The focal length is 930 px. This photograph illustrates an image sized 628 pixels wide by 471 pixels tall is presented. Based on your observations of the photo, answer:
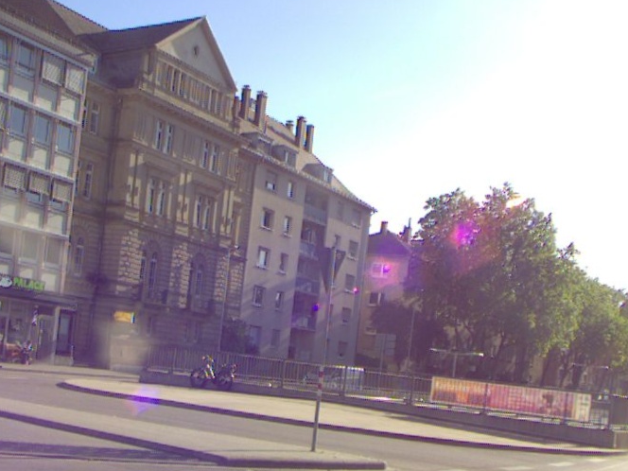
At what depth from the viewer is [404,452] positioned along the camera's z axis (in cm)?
1911

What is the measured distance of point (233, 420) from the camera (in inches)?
862

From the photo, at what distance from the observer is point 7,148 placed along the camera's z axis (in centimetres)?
4605

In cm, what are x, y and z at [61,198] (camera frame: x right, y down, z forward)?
(-1343, -193, 4909)

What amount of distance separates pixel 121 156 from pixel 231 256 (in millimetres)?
14009

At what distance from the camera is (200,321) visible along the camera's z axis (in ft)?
199

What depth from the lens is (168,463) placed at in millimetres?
11885

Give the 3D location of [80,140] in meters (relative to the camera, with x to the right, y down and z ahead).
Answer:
(-13.39, -5.20, 53.43)

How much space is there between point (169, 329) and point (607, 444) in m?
35.2

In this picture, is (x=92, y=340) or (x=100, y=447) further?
(x=92, y=340)

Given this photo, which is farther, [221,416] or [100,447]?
[221,416]

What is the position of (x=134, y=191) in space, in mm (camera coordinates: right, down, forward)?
(-10680, -2489, 55090)

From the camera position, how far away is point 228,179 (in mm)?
63567

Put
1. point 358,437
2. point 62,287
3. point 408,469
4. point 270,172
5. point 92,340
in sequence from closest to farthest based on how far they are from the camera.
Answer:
1. point 408,469
2. point 358,437
3. point 62,287
4. point 92,340
5. point 270,172

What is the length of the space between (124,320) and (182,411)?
31.0m

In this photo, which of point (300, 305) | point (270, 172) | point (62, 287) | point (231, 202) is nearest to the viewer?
point (62, 287)

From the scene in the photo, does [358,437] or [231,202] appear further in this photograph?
[231,202]

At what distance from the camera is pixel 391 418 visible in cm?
2841

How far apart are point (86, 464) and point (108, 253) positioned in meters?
44.4

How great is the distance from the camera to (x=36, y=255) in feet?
157

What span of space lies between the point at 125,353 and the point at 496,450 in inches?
1370

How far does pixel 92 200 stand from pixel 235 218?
14912 millimetres

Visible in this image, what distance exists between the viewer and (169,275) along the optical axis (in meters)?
58.0
